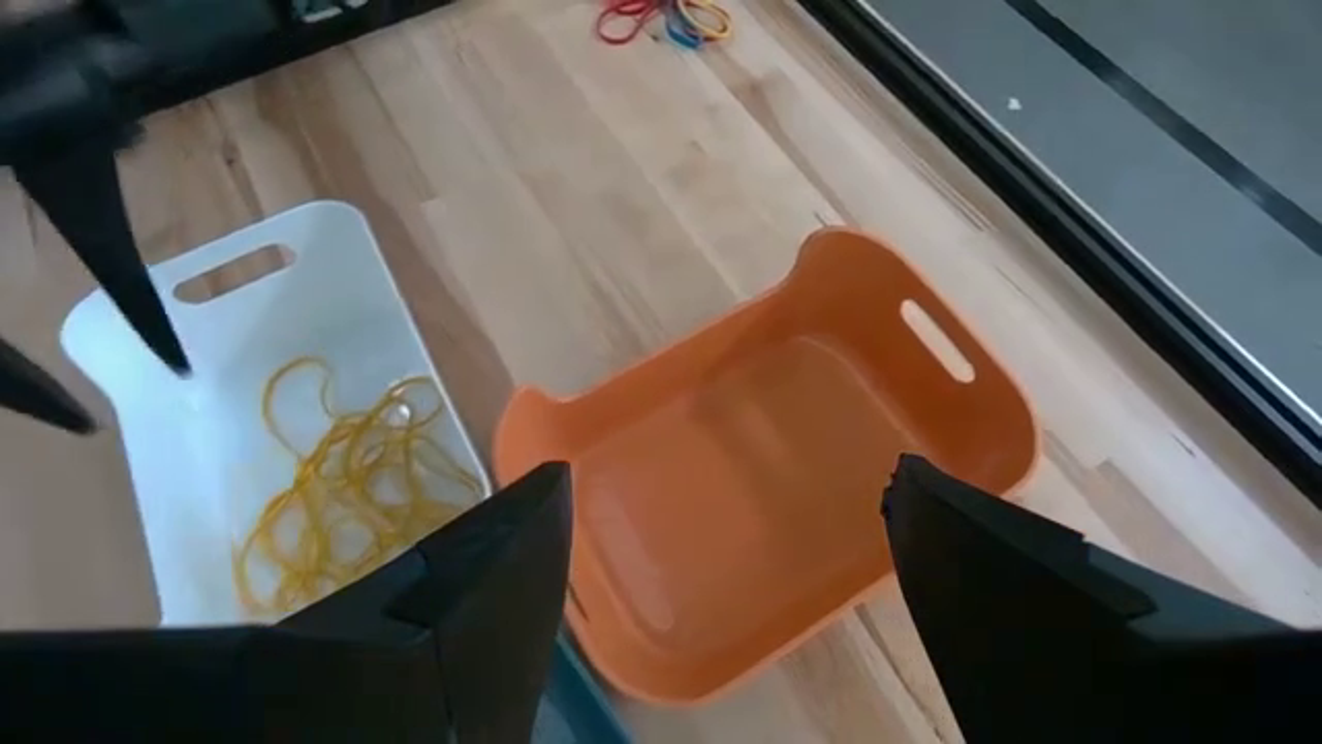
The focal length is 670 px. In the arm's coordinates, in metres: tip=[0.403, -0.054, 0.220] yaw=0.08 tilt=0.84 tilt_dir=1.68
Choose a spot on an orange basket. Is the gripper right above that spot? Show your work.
Orange basket: at (827, 443)
Spot straight below the gripper: (715, 638)
Offset right in the image ≈ 0.061 m
Offset up in the image ≈ 0.096 m
Image right, in the arm's axes = (cos(yaw), sin(yaw)) = (cos(0.08), sin(0.08)) = (0.997, 0.080)
Image up, in the arm's axes = (-sin(yaw), cos(yaw)) = (-0.080, 0.997)
Move = offset right · image right + offset up · image up = 0.061 · (0.997, 0.080) + 0.096 · (-0.080, 0.997) = (0.053, 0.101) m
New position = tip + move = (0.403, -0.054) + (0.053, 0.101) = (0.456, 0.047) m
Length of the move = √(0.053² + 0.101²) = 0.114 m
Lined up (within 0.02 m)? 0.114 ≥ 0.02, so no
